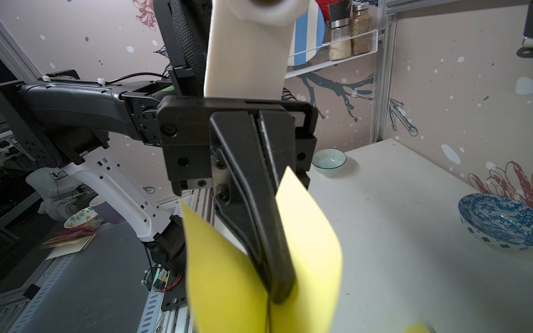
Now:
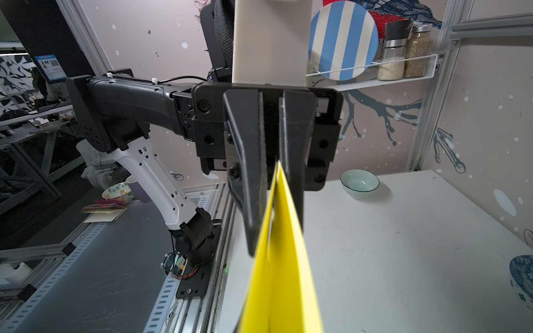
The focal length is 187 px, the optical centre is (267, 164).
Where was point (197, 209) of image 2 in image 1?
[172, 217]
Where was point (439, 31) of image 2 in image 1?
[377, 9]
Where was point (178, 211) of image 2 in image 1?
[150, 222]
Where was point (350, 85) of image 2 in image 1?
[305, 69]
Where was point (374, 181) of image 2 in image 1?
[341, 157]
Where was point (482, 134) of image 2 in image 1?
[426, 98]
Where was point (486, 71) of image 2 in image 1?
[420, 40]
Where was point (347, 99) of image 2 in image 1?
[306, 83]
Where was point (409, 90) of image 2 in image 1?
[360, 67]
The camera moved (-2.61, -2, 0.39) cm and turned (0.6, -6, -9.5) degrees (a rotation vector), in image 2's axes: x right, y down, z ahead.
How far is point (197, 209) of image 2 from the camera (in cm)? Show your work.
Match in image 1: (172, 217)
Lens distortion: small
Without the rotation = (172, 217) rotated by (-0.6, 6, 9.5) degrees = (188, 202)
Disparity in x = 188 − 197 = -9 px, too small to triangulate
Depth ≈ 45.8 cm
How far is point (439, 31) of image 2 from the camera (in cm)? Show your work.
Match in image 1: (377, 9)
Lens distortion: small, but non-square pixels can throw off triangulation
Depth ≈ 54.5 cm
